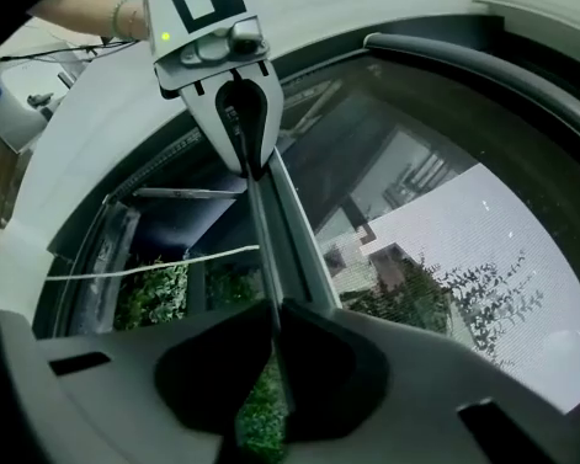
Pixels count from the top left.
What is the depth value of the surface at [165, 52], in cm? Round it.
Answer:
roughly 8 centimetres
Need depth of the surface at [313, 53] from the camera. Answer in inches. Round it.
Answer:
roughly 12 inches
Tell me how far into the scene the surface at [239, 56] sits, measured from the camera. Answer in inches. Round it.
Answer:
roughly 4 inches
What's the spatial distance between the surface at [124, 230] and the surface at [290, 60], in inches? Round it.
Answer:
roughly 24 inches
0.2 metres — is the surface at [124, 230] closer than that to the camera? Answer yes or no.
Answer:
no
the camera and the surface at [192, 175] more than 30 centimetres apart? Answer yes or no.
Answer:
yes
